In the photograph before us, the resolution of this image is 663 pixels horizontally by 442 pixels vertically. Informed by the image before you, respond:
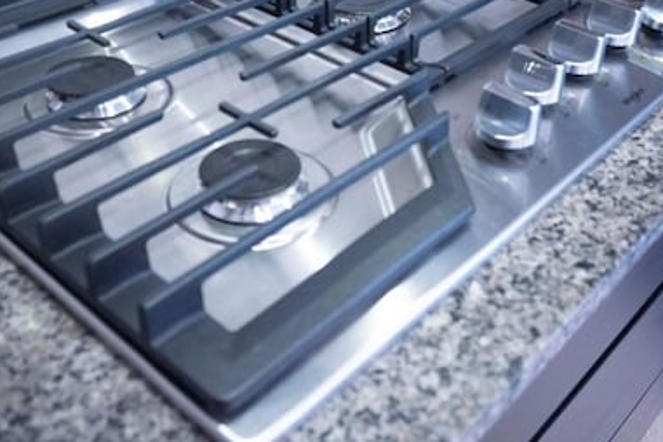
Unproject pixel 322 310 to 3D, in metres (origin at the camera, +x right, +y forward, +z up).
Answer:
(0.00, 0.43, -0.05)

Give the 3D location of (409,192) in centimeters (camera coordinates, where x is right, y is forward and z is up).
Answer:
(6, 54, 2)

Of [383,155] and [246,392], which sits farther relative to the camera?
[383,155]

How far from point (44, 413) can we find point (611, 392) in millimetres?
615

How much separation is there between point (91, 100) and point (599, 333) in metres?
0.45

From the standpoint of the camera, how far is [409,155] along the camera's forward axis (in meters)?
0.56

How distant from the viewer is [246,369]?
1.31ft

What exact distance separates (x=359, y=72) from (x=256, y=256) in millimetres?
206

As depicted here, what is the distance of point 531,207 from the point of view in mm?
524

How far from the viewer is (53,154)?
60 centimetres

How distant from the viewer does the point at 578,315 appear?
0.47 metres

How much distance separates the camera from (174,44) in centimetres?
75

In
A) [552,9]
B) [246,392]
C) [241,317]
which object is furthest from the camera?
[552,9]

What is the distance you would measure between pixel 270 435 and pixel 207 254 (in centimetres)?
15

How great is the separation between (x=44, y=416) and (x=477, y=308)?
25 cm

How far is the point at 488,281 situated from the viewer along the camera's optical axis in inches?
18.9

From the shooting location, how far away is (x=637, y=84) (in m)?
0.65

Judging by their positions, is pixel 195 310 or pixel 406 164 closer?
pixel 195 310

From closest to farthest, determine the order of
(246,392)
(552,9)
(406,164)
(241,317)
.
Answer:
(246,392) → (241,317) → (406,164) → (552,9)

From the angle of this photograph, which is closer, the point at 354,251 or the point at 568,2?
the point at 354,251

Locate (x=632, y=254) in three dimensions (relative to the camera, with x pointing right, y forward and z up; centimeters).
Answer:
(20, 51, -2)

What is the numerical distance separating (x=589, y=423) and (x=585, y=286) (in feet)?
1.24

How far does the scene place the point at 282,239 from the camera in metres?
0.51
